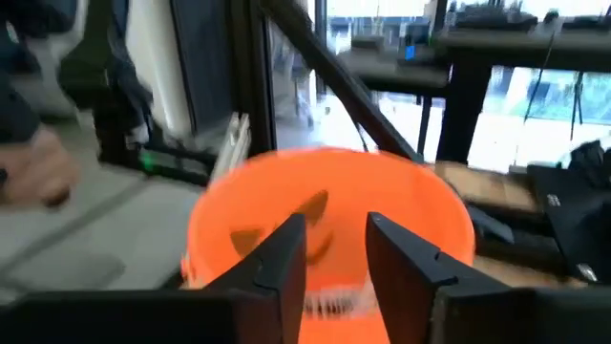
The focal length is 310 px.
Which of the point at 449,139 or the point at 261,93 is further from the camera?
the point at 449,139

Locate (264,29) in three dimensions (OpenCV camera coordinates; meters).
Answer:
(-0.042, -0.129, 0.280)

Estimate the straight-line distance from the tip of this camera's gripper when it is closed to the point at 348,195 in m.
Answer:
0.122

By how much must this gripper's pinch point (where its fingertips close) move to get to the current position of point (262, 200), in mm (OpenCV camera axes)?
(-44, 0, 102)

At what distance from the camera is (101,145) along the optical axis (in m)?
0.430

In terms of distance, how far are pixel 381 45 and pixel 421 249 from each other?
1.034m

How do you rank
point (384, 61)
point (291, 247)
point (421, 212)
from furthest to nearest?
point (384, 61), point (421, 212), point (291, 247)

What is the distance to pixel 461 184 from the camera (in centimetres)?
39.7

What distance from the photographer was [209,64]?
2.356 metres

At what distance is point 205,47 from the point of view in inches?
90.10

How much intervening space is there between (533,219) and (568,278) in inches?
2.52

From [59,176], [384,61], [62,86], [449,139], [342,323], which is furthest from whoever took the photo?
[384,61]

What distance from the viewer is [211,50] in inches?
91.62

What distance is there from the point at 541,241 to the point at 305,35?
0.902ft

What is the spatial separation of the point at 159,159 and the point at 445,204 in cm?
38.3

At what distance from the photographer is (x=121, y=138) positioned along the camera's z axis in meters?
0.428

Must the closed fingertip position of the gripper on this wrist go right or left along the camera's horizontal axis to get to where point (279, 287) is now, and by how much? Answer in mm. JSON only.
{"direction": "left", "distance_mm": 17}

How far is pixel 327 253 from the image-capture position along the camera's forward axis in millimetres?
235

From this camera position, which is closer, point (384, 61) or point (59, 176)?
point (59, 176)

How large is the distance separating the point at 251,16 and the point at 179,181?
0.231 m

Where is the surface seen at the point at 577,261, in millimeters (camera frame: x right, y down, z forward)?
(214, 72, 248)

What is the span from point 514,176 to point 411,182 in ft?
0.924

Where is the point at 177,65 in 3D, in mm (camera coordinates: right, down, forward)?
(-962, -763, 2204)

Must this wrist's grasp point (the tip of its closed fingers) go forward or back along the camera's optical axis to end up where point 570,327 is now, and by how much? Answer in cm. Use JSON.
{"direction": "back", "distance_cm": 7.4}

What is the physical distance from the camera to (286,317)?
0.065 meters

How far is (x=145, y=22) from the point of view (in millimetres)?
1952

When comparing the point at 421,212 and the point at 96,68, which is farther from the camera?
the point at 96,68
